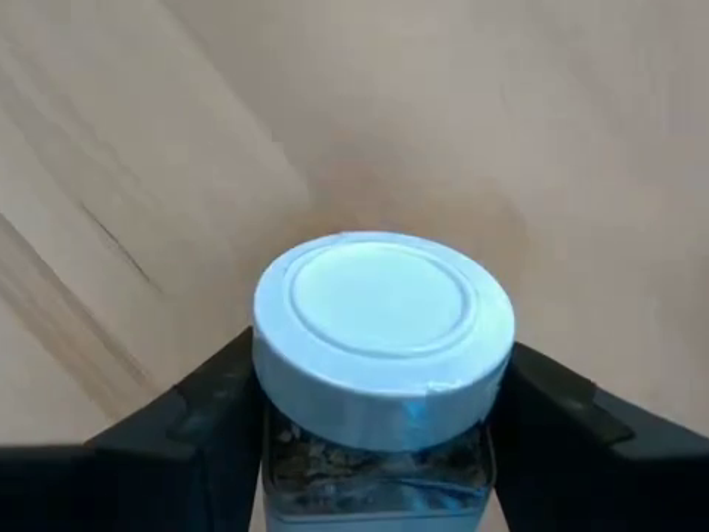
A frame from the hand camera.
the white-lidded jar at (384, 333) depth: 8 centimeters
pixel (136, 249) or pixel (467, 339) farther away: pixel (136, 249)
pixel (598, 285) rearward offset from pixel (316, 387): 10 centimeters
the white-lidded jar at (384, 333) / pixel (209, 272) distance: 11 centimeters
